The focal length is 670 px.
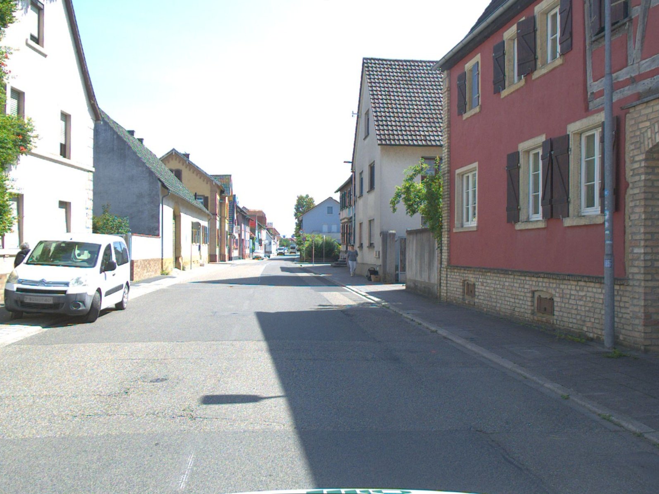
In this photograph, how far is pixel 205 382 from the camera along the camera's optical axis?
7.48 m

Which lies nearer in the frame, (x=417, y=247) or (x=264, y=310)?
(x=264, y=310)

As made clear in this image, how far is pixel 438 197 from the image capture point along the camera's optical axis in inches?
722

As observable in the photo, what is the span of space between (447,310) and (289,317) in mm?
3855

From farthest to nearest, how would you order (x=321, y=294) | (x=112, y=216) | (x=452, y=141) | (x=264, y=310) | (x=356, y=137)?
1. (x=356, y=137)
2. (x=112, y=216)
3. (x=321, y=294)
4. (x=452, y=141)
5. (x=264, y=310)

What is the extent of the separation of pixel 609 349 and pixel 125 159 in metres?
30.0

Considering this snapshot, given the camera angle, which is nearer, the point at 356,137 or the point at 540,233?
the point at 540,233

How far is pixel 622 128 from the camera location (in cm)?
1000

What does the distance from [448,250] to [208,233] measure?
46.4 metres

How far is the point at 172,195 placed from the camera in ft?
128

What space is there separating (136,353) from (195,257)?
41.8m

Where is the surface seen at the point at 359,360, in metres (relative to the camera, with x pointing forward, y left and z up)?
(9.15, -0.42, -1.48)

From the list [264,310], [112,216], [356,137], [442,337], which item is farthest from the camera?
[356,137]

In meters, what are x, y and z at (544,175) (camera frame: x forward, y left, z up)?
(12.93, -4.18, 1.33)

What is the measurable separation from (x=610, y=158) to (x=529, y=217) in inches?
159

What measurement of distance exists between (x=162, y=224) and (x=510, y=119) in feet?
81.1

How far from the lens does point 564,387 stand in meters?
7.41

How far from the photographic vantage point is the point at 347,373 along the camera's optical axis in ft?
26.8

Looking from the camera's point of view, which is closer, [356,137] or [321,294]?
[321,294]

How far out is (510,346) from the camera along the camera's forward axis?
1030 cm

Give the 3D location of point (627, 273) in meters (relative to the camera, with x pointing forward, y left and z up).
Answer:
(9.90, -4.42, -0.38)

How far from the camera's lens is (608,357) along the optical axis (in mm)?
8996

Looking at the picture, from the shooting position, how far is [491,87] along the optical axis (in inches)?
602
